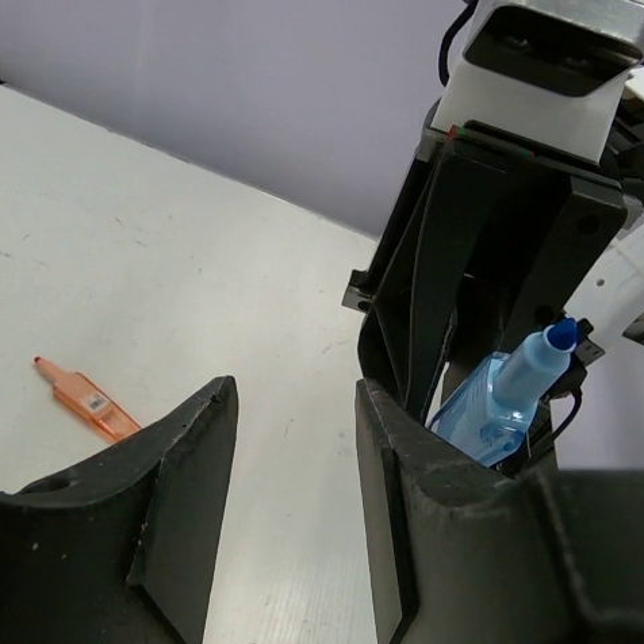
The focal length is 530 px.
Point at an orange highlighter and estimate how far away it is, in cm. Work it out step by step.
Location: (75, 391)
Opposite edges: (72, 411), (94, 384)
Apparent span = sqrt((94 - 72)^2 + (411 - 384)^2) = 35 px
True span ≈ 2.6 cm
Depth = focal length * true span / apparent span = 530 * 2.6 / 35 = 39.4 cm
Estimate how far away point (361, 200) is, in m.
0.759
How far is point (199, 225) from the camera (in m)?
0.628
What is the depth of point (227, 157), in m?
0.754
